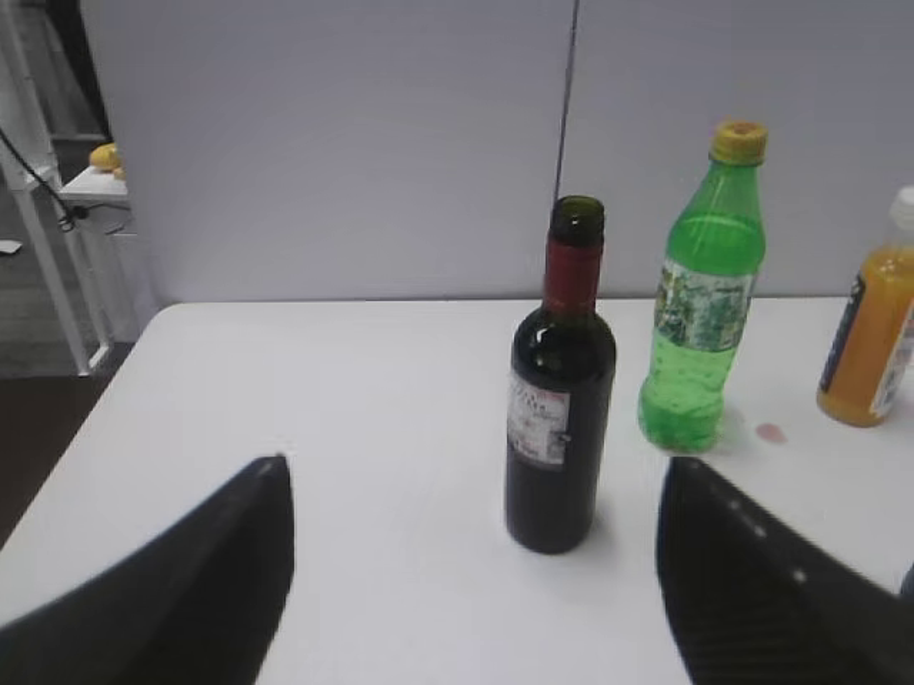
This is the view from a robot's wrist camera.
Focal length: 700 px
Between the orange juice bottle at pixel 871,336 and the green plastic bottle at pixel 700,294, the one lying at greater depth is the orange juice bottle.
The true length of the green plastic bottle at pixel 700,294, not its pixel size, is 0.24 meters.
